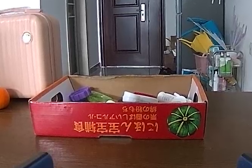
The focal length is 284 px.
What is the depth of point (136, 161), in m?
0.427
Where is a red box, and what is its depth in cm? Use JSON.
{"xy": [119, 120], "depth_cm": 49.3}
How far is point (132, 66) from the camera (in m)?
5.039
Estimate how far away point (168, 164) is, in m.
0.415
